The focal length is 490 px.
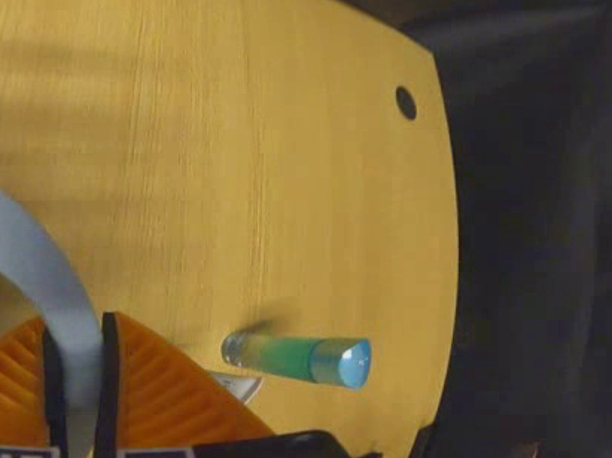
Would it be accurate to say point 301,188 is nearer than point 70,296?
No

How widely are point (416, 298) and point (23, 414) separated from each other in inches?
23.81

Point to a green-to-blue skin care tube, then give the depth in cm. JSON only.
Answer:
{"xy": [301, 359], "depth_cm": 31.8}

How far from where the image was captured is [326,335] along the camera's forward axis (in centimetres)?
50.2

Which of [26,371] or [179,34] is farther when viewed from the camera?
[179,34]

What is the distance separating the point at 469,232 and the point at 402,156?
0.319 metres

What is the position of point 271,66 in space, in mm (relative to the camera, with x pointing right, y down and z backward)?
(-29, -191, -475)

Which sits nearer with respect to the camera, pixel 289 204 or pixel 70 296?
pixel 70 296

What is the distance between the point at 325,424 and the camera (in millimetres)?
506

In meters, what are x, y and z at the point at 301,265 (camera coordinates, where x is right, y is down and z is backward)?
(-0.003, 0.041, -0.480)

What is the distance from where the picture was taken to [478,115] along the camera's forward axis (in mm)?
717

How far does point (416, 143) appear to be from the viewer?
26.72 inches

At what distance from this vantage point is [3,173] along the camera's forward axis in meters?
0.270

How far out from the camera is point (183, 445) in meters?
0.088

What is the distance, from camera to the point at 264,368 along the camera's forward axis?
346mm

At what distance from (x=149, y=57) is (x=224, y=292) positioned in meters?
0.240

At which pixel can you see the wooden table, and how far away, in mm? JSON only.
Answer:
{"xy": [182, 104], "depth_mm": 386}

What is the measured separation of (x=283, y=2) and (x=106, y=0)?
0.240m

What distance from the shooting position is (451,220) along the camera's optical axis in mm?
743
